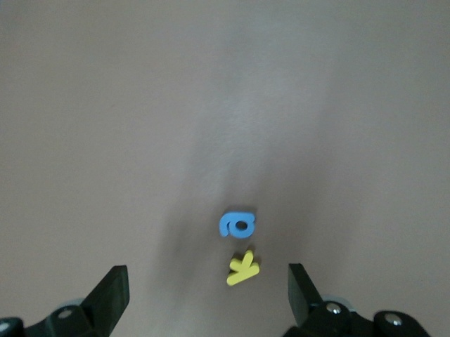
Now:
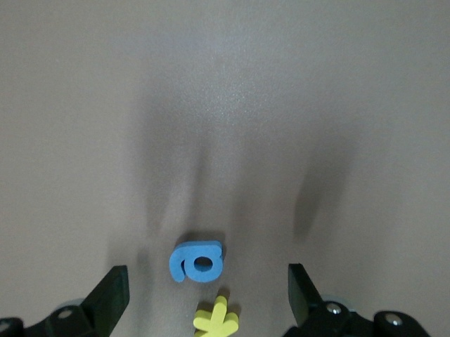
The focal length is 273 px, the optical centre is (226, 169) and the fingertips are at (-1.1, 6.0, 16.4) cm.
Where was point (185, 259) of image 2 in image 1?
[230, 221]
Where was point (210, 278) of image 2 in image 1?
[245, 235]
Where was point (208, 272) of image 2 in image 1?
[244, 231]
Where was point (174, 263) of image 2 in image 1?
[222, 223]
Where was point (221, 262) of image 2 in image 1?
[253, 225]
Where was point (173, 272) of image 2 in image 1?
[221, 229]
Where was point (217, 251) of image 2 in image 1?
[251, 218]
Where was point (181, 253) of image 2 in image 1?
[227, 217]
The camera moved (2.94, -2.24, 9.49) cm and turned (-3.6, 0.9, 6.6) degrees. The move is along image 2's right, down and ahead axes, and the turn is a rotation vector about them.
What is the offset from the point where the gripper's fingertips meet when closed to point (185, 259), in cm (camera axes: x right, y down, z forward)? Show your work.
Same point in image 1: (230, 221)
Lens distortion: small
Without the rotation = (230, 221) rotated by (3.6, -0.9, -6.6) degrees = (231, 203)
Parallax in y = 203 − 259 = -56 px
Pixels from centre = 203 − 169 = 34 px
Depth = (focal length × move down − pixels from centre × move ahead) ÷ parallax = (273 × (-2.24) − 34 × 9.49) ÷ (-56) = (-611.52 − 322.66) ÷ (-56) = -934.18 ÷ (-56) = 16.7 cm
Right of the camera = (x − centre x) × depth ÷ focal length = (185 − 226) × 16.7 ÷ 273 = -2.5 cm
Down from the camera = (y − centre y) × depth ÷ focal length = (259 − 169) × 16.7 ÷ 273 = 5.5 cm
From the fingertips = (right, down, depth) − fingertips = (-2.5, 5.5, 16.7) − (-1.1, 6.0, 16.4) = (-1.4, -0.5, 0.3) cm
Would the fingertips close on that exact spot? yes
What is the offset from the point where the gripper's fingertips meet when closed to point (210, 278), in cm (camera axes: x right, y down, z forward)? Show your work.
Same point in image 1: (245, 235)
Lens distortion: small
Without the rotation = (245, 235) rotated by (3.6, -0.9, -6.6) degrees = (247, 215)
Parallax in y = 215 − 278 = -63 px
Pixels from centre = 215 − 169 = 46 px
Depth = (focal length × move down − pixels from centre × move ahead) ÷ parallax = (273 × (-2.24) − 46 × 9.49) ÷ (-63) = (-611.52 − 436.54) ÷ (-63) = -1048.06 ÷ (-63) = 16.6 cm
Right of the camera = (x − centre x) × depth ÷ focal length = (210 − 226) × 16.6 ÷ 273 = -1.0 cm
Down from the camera = (y − centre y) × depth ÷ focal length = (278 − 169) × 16.6 ÷ 273 = 6.6 cm
From the fingertips = (right, down, depth) − fingertips = (-1.0, 6.6, 16.6) − (-1.1, 6.0, 16.4) = (0.1, 0.6, 0.2) cm
Would the fingertips close on that exact spot? yes
